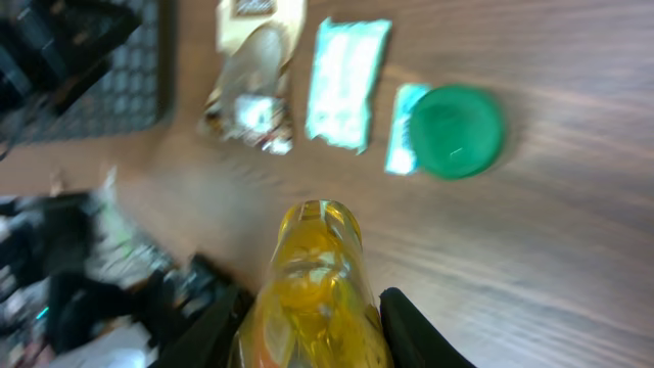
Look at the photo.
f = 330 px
| the spot at pixel [16, 188] camera range (m) | 0.695 |
| estimated depth of the spot at pixel [307, 177] (m) | 0.424 |
| the spot at pixel [627, 52] depth estimate (m) | 0.226 |
| foreground pick, the spot at pixel [407, 124] vs the spot at pixel [153, 324] | spot at pixel [407, 124] |
